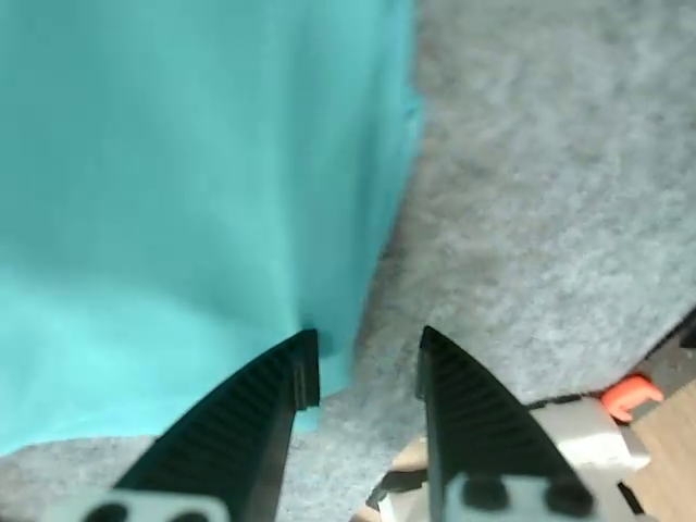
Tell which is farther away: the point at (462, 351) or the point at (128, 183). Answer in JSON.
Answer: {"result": "point at (462, 351)"}
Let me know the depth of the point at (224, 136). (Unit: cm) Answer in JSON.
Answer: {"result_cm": 9}
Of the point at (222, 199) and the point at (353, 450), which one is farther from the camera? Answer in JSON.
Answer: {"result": "point at (353, 450)"}
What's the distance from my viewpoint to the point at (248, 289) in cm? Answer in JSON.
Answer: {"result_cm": 12}
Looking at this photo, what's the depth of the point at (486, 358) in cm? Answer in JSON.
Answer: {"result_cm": 16}
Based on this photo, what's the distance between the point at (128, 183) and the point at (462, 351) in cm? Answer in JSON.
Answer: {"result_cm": 8}
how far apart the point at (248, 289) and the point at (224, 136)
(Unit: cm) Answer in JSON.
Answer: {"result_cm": 4}
